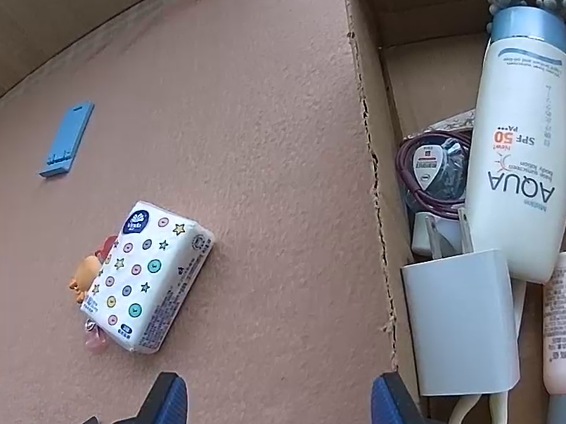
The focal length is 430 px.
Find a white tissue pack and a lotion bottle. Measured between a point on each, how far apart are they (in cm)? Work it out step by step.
White tissue pack: at (148, 273), depth ≈ 22.3 cm
Lotion bottle: at (522, 146), depth ≈ 14.5 cm
Gap in the image plane ≈ 17.2 cm
Depth gap = 22.3 − 14.5 = 7.8 cm
Distance = √(gap in the image plane² + depth gap²) = √(17.2² + 7.8²) = 18.9 cm
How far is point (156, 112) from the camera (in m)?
0.313
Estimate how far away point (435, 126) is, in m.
0.206
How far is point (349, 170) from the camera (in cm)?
22.7
